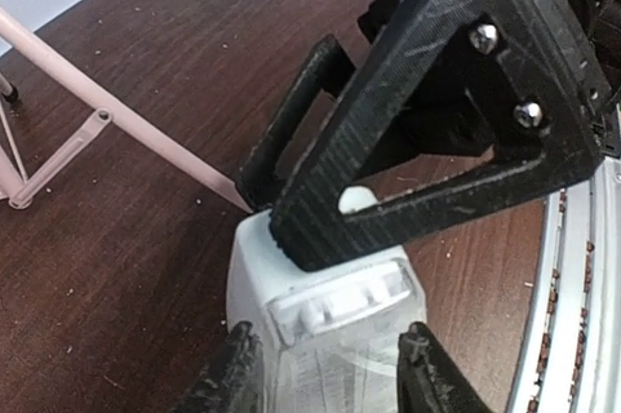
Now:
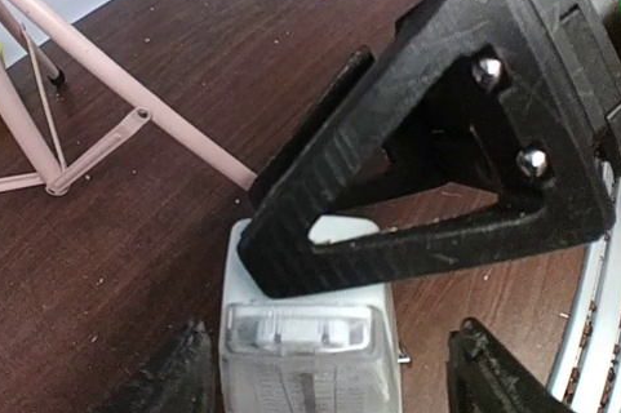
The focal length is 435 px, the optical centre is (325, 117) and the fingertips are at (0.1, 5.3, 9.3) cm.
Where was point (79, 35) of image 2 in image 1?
[40, 42]
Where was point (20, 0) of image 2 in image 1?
out of view
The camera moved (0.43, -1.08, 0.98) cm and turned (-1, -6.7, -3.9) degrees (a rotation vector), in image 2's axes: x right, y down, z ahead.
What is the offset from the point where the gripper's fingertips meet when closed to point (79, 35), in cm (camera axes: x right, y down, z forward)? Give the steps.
In image 1: (40, 42)
Lens distortion: too large to triangulate
Depth ~ 21.2 cm
Right of the camera ~ -13.7 cm
Down from the camera ~ -4.6 cm
Offset = (right, down, depth) - fingertips = (-13.7, -4.6, 21.2) - (0.1, 5.3, 9.3) = (-13.8, -9.9, 11.9) cm
Between the fingers? no
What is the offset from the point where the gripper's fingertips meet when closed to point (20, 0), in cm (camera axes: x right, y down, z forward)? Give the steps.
In image 1: out of view, so can't triangulate
Depth ~ 18.7 cm
Right of the camera ~ -16.3 cm
Down from the camera ~ -6.2 cm
Offset = (right, down, depth) - fingertips = (-16.3, -6.2, 18.7) - (0.1, 5.3, 9.3) = (-16.4, -11.5, 9.4) cm
Between the fingers? no
